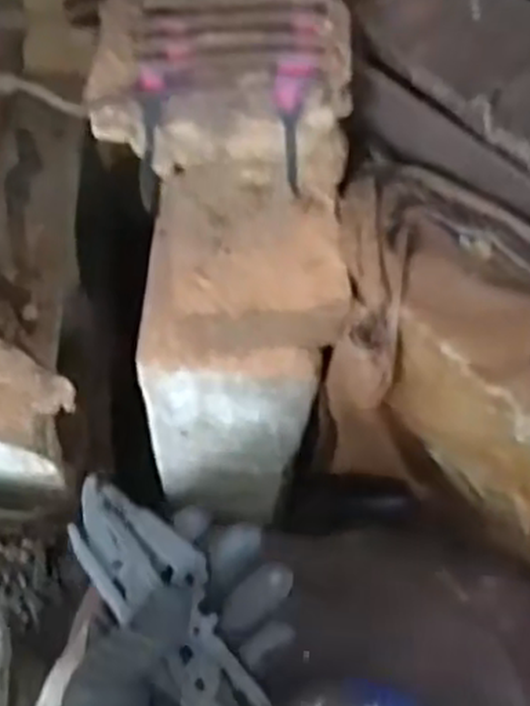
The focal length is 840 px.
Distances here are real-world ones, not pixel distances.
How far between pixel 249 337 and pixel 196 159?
4.98 inches

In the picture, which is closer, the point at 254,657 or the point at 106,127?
the point at 254,657

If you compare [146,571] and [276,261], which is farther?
[276,261]

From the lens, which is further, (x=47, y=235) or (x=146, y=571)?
(x=47, y=235)

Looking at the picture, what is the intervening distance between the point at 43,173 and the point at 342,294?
14.11 inches

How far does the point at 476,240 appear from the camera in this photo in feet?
1.810

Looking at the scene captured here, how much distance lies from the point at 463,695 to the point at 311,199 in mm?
313

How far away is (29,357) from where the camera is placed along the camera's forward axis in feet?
2.062

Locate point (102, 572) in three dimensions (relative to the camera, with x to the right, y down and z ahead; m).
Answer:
(-0.087, 0.119, 0.451)

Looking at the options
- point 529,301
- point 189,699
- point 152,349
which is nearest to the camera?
point 189,699

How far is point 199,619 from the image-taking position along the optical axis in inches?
17.15

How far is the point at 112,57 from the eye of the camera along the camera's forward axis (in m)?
0.527

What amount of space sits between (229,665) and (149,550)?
0.072 metres

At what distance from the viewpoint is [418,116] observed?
22.73 inches

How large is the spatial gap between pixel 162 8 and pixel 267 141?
117 mm

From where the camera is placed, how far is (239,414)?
0.619 meters

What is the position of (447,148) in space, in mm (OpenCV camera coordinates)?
(121, -137, 569)

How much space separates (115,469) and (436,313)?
45.5cm

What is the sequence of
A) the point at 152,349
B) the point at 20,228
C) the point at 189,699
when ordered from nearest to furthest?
the point at 189,699, the point at 152,349, the point at 20,228

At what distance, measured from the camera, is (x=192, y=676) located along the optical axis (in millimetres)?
429

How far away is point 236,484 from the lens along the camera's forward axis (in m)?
0.747

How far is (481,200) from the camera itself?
562mm

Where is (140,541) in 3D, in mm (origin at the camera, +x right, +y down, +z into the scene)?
(-67, 102, 452)
